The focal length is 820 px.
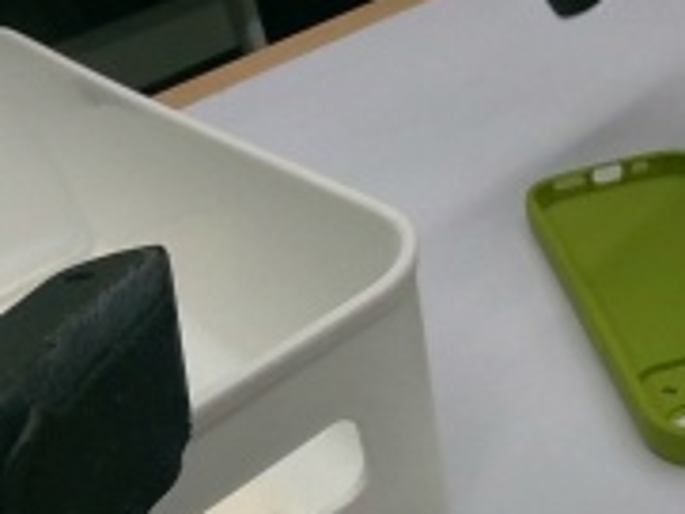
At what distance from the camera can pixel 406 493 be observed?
0.563 ft

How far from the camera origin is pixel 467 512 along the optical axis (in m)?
0.215

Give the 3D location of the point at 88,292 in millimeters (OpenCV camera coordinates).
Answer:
(-26, 4, 91)

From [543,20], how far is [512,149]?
179 millimetres

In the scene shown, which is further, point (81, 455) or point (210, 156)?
point (210, 156)

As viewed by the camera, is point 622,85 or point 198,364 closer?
point 198,364

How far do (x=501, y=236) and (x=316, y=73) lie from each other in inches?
9.31

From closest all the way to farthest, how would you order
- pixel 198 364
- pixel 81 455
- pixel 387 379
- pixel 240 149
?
pixel 81 455
pixel 387 379
pixel 240 149
pixel 198 364

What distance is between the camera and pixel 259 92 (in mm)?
517

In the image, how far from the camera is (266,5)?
2501mm

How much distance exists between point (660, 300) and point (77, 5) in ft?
6.818

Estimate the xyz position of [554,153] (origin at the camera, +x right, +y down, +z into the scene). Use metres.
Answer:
(0.098, -0.048, 0.375)

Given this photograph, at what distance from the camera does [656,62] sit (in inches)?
17.11

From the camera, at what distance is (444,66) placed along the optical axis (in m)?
0.494

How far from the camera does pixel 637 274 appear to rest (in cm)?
28.3

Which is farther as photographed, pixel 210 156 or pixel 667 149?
pixel 667 149

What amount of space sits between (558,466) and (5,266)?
0.838ft

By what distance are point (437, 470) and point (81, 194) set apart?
0.762 ft

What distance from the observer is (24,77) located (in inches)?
13.34

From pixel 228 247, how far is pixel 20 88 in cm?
15.3

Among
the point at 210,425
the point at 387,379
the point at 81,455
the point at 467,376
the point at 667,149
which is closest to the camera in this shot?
the point at 81,455

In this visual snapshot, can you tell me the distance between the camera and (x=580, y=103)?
0.413 meters

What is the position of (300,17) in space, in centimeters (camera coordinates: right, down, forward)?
(-11.2, -71.6, 257.7)
